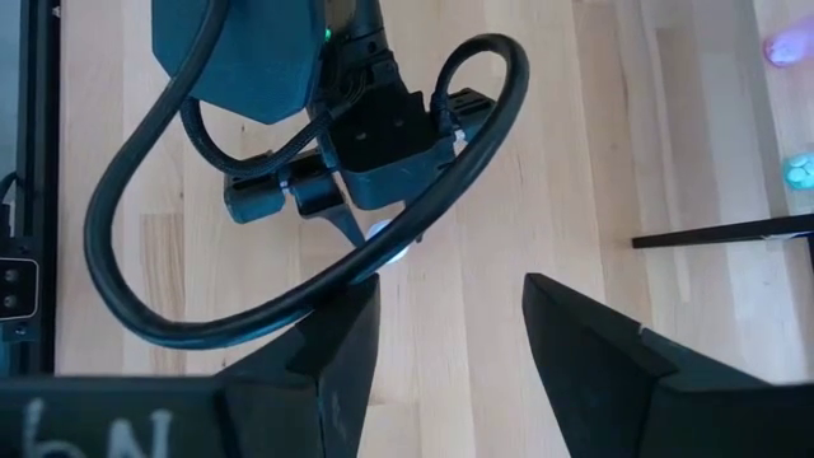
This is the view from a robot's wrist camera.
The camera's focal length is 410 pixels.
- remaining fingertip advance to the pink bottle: 193 mm
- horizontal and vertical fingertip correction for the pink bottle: right by 237 mm, up by 71 mm
